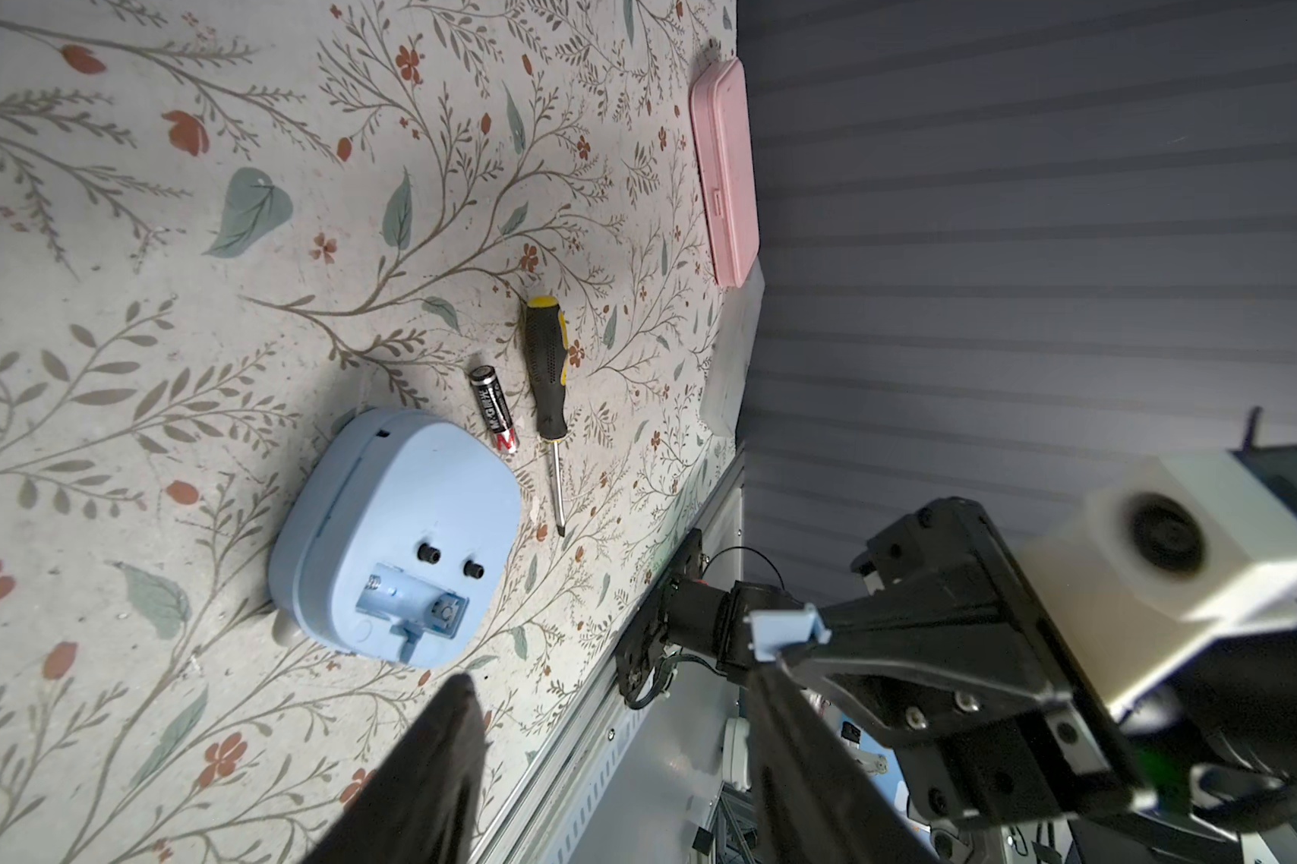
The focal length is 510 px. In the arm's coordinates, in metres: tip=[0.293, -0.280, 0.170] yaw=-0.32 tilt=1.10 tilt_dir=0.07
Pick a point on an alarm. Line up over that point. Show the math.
Alarm: at (396, 536)
Spot straight below the gripper: (206, 542)
Error right in the picture ≈ 0.043 m
Error up in the picture ≈ -0.005 m
Picture right, in the arm's axes = (cos(yaw), sin(yaw)) = (cos(-0.32), sin(-0.32)) = (0.949, -0.315)
Picture up, in the arm's axes = (-sin(yaw), cos(yaw)) = (0.315, 0.949)
Move = error right * picture right + error up * picture up = 0.043 * (0.949, -0.315) + (-0.005) * (0.315, 0.949) = (0.039, -0.018) m
Goal = tip + move = (0.293, -0.280) + (0.039, -0.018) = (0.332, -0.298) m
Length of the move = sqrt(0.039^2 + (-0.018)^2) = 0.043 m
Lined up before the move (within 0.02 m)? 0.043 >= 0.02, so no
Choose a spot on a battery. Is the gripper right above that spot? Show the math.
Battery: at (494, 411)
Spot straight below the gripper: (206, 542)
Error right in the picture ≈ 0.127 m
Error up in the picture ≈ 0.027 m
Picture right, in the arm's axes = (cos(yaw), sin(yaw)) = (cos(-0.32), sin(-0.32)) = (0.949, -0.315)
Picture up, in the arm's axes = (-sin(yaw), cos(yaw)) = (0.315, 0.949)
Move = error right * picture right + error up * picture up = 0.127 * (0.949, -0.315) + 0.027 * (0.315, 0.949) = (0.129, -0.014) m
Goal = tip + move = (0.293, -0.280) + (0.129, -0.014) = (0.422, -0.294) m
Length of the move = sqrt(0.129^2 + (-0.014)^2) = 0.130 m
Lined up (within 0.02 m)? 0.130 >= 0.02, so no
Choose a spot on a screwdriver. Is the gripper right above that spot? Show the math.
Screwdriver: at (545, 371)
Spot straight below the gripper: (206, 542)
Error right in the picture ≈ 0.162 m
Error up in the picture ≈ 0.045 m
Picture right, in the arm's axes = (cos(yaw), sin(yaw)) = (cos(-0.32), sin(-0.32)) = (0.949, -0.315)
Picture up, in the arm's axes = (-sin(yaw), cos(yaw)) = (0.315, 0.949)
Move = error right * picture right + error up * picture up = 0.162 * (0.949, -0.315) + 0.045 * (0.315, 0.949) = (0.168, -0.008) m
Goal = tip + move = (0.293, -0.280) + (0.168, -0.008) = (0.461, -0.288) m
Length of the move = sqrt(0.168^2 + (-0.008)^2) = 0.168 m
Lined up (within 0.02 m)? 0.168 >= 0.02, so no
